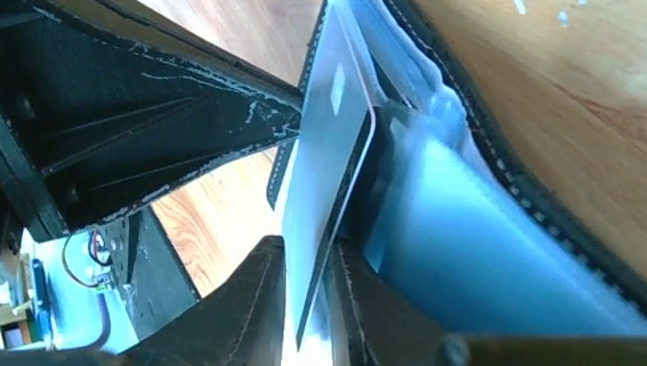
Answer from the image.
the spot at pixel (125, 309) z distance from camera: 44cm.
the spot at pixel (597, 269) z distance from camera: 10cm.
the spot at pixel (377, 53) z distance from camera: 14cm.
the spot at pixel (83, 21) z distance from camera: 13cm.
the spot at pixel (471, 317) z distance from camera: 12cm.
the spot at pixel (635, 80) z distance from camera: 10cm.
